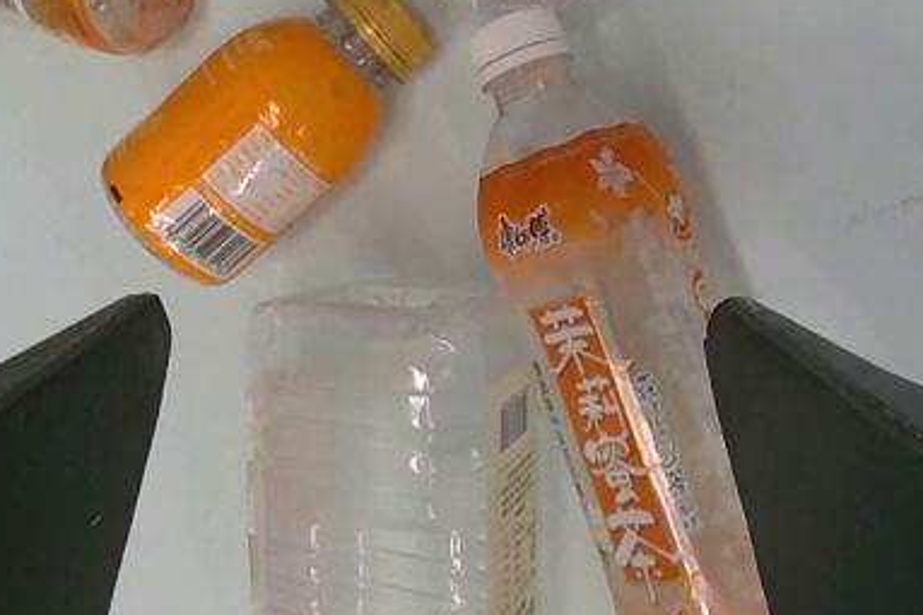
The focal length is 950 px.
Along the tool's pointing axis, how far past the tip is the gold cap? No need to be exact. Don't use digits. six inches
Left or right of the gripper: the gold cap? left
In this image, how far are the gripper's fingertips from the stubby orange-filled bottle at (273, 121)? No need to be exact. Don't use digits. seven inches
